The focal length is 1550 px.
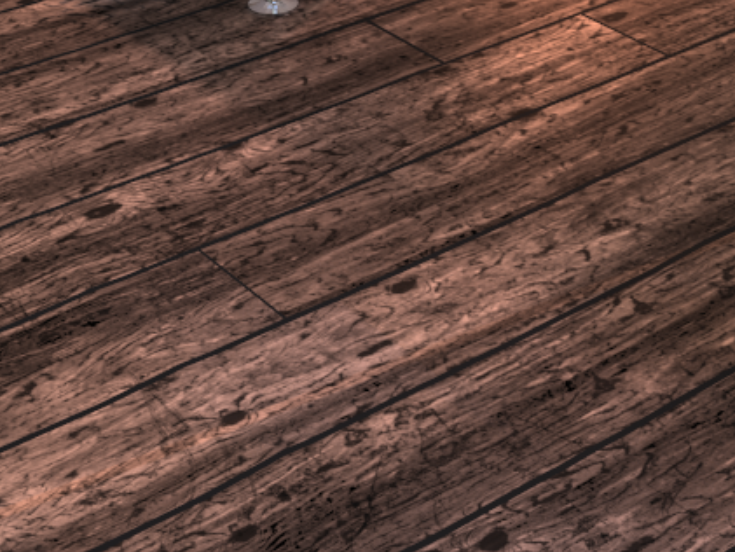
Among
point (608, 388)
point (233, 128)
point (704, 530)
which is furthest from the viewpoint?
point (233, 128)

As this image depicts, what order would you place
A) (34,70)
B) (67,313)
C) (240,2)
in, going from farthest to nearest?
(240,2) → (34,70) → (67,313)

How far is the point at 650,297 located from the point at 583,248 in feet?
0.44

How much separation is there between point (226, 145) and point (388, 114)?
258 mm

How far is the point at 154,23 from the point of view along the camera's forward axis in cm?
266

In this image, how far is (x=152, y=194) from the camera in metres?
2.21

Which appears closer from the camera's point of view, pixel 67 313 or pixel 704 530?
pixel 704 530

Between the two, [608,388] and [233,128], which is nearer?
[608,388]

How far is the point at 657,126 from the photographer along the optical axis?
2.34m

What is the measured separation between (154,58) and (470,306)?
2.79 ft

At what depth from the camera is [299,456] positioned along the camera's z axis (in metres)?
1.76

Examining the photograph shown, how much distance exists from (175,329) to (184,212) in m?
0.27

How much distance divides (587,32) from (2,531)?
1.38m

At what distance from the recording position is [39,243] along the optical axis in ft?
6.96

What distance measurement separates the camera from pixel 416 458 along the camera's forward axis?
1755mm

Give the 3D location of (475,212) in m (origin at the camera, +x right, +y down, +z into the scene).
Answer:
(0.15, -0.09, 2.16)

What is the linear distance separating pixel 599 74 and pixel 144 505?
114 centimetres

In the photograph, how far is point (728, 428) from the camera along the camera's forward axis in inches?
70.0

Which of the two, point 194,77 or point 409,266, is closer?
point 409,266

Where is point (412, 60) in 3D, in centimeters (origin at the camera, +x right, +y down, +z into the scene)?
(7, -35, 253)

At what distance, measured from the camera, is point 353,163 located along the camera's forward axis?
7.45 ft

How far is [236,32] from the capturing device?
2.63m

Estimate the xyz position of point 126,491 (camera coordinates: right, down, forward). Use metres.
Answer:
(-0.27, 0.24, 1.73)
